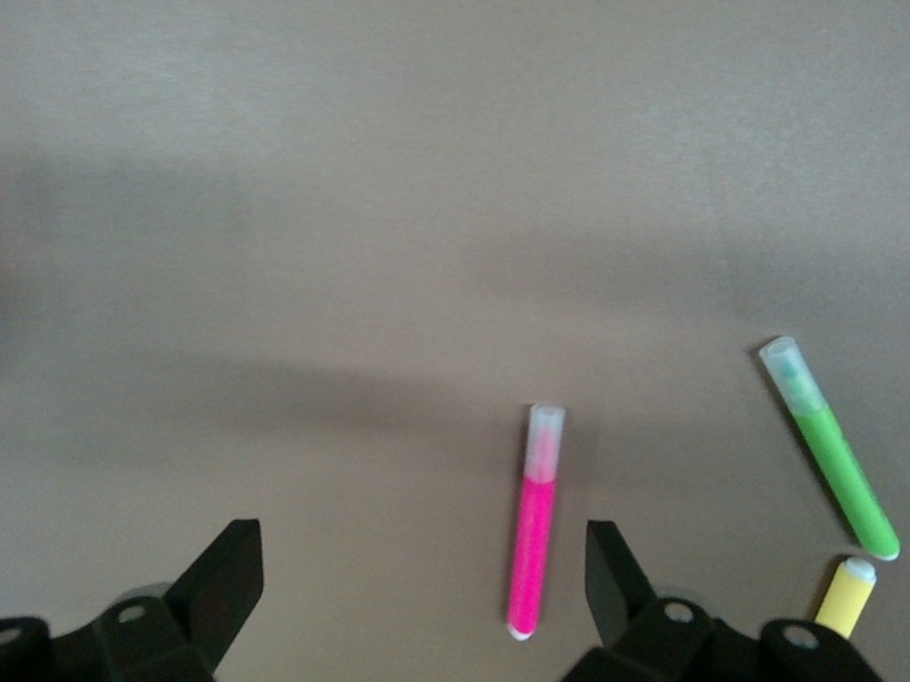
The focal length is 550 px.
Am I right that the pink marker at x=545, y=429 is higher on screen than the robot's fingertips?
yes
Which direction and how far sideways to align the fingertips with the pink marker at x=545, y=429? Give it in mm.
51 mm to the right
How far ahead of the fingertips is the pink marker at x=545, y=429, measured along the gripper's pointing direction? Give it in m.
~0.101 m
